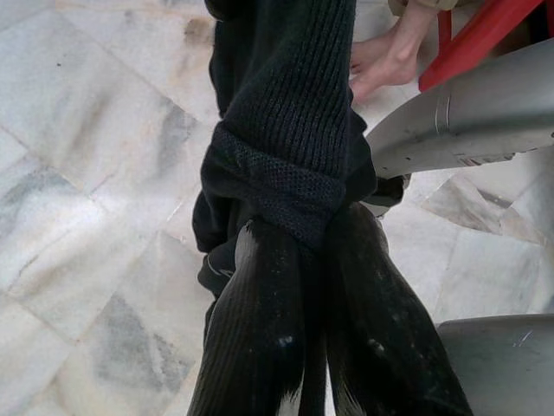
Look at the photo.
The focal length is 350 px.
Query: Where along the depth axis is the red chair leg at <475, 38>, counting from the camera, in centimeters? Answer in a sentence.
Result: The distance between the lens and the red chair leg at <475, 38> is 78.1 centimeters.
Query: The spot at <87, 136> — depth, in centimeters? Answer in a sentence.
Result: The camera is separated from the spot at <87, 136> by 84.2 centimeters.
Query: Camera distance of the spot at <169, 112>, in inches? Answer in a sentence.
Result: The spot at <169, 112> appears at a camera distance of 34.5 inches.
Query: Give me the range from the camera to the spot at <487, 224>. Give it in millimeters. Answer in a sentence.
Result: The camera sees the spot at <487, 224> at a depth of 917 millimeters.
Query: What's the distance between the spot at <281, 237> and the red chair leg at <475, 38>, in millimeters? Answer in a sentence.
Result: The red chair leg at <475, 38> lies at a distance from the spot at <281, 237> of about 915 millimeters.
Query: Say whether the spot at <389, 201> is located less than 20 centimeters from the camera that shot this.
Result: No.
